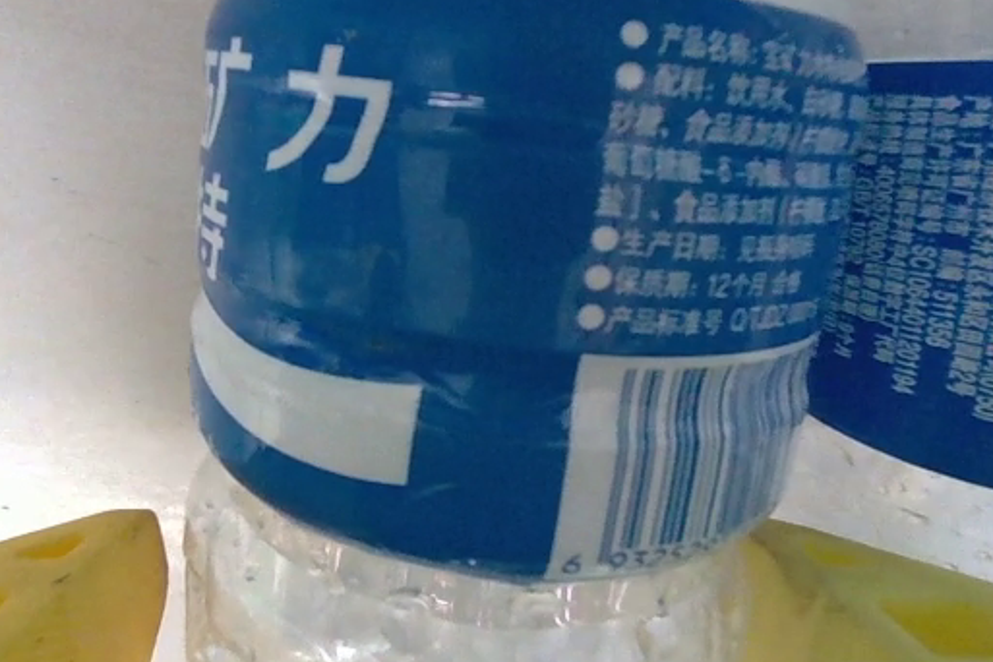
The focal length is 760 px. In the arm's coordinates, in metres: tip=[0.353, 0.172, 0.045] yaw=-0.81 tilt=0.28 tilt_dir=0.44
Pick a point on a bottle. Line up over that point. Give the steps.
Bottle: pixel (539, 103)
Spot straight below the gripper: (444, 548)
Error right in the picture ≈ 0.002 m
Error up in the picture ≈ 0.053 m
Picture right, in the arm's axes = (cos(yaw), sin(yaw)) = (cos(-0.81), sin(-0.81)) = (0.689, -0.724)
Picture up, in the arm's axes = (-sin(yaw), cos(yaw)) = (0.724, 0.689)
Move = error right · picture right + error up · picture up = 0.002 · (0.689, -0.724) + 0.053 · (0.724, 0.689) = (0.040, 0.035) m
Goal = tip + move = (0.353, 0.172) + (0.040, 0.035) = (0.393, 0.207) m
Distance to move = √(0.040² + 0.035²) = 0.053 m
Lined up to begin with (within 0.02 m)? 0.053 ≥ 0.02, so no
